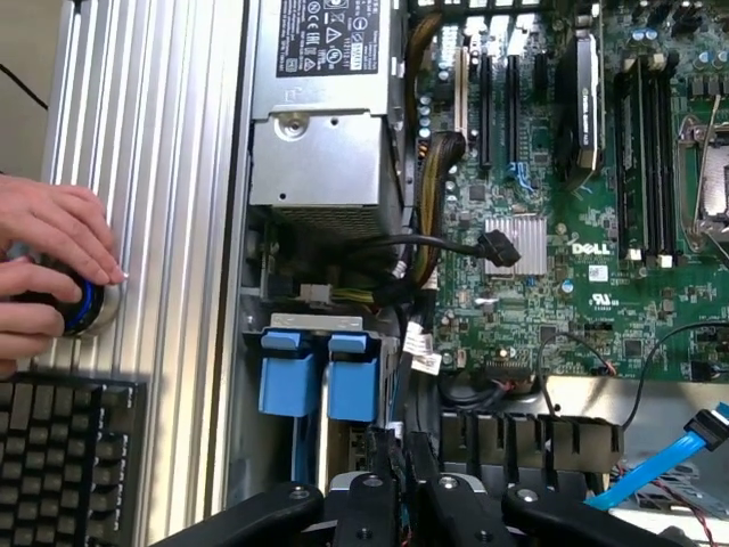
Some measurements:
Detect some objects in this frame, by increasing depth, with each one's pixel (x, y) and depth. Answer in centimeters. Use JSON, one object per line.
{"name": "blue flat cable", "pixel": [684, 448], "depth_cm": 20.4}
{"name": "blue plastic drive bracket", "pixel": [353, 385], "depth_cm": 20.8}
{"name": "blue plastic drive bracket", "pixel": [288, 386], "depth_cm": 21.1}
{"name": "silver power supply", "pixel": [328, 140], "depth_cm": 21.3}
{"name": "green computer motherboard", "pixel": [621, 307], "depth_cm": 32.4}
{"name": "silver heat sink", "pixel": [527, 234], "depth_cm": 33.2}
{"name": "blue flat cable", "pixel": [517, 170], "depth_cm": 33.3}
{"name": "black keyboard", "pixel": [71, 447], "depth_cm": 35.1}

